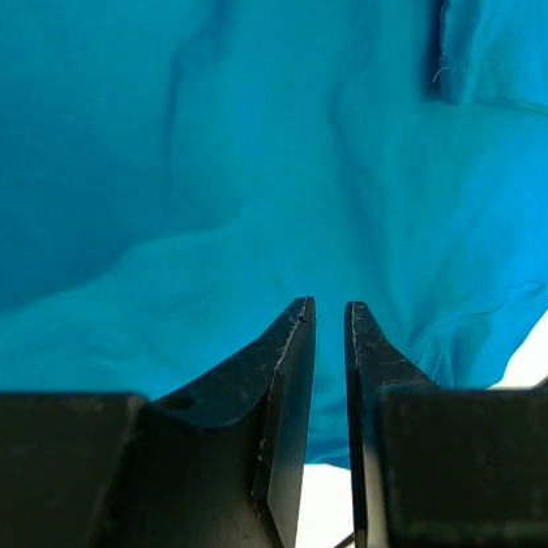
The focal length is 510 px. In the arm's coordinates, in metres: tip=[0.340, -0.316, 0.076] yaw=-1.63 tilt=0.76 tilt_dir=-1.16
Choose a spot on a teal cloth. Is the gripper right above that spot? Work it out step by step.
Teal cloth: pixel (202, 131)
Where the gripper would land: (238, 239)
Offset right in the image: about -0.008 m
Offset up in the image: about 0.043 m
Image right, in the arm's axes = (cos(yaw), sin(yaw)) = (cos(-1.63), sin(-1.63)) = (-0.059, -0.998)
Image up, in the arm's axes = (-sin(yaw), cos(yaw)) = (0.998, -0.059)
Move = offset right * image right + offset up * image up = -0.008 * (-0.059, -0.998) + 0.043 * (0.998, -0.059) = (0.043, 0.005) m
Goal = tip + move = (0.340, -0.316) + (0.043, 0.005) = (0.383, -0.311) m
Distance to move = sqrt(0.043^2 + 0.005^2) = 0.043 m
Lined up (within 0.02 m)? 0.043 >= 0.02, so no
